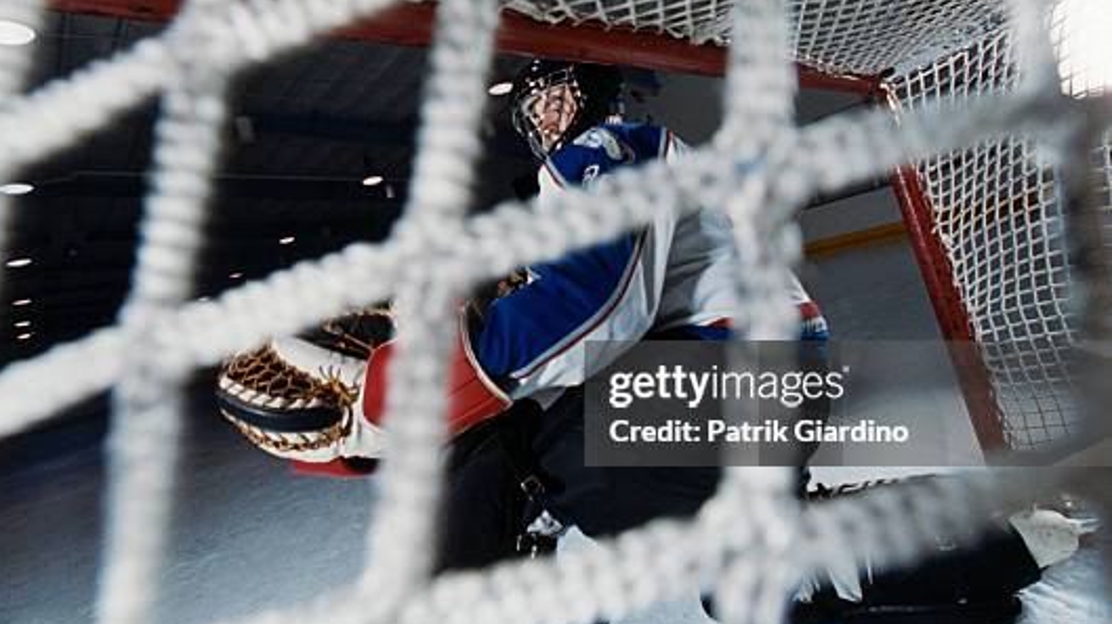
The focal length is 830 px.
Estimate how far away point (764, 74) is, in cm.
60.7
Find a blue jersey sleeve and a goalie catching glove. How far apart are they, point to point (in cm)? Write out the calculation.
Blue jersey sleeve: pixel (572, 274), depth ≈ 118.3 cm
Goalie catching glove: pixel (335, 402), depth ≈ 125.6 cm
Gap across the image ≈ 40.4 cm
Depth gap = 125.6 - 118.3 = 7.3 cm
Total distance = sqrt(gap across the image^2 + depth gap^2) = sqrt(40.4^2 + 7.3^2) = 41.1 cm
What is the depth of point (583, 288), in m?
1.184
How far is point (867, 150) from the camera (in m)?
0.573
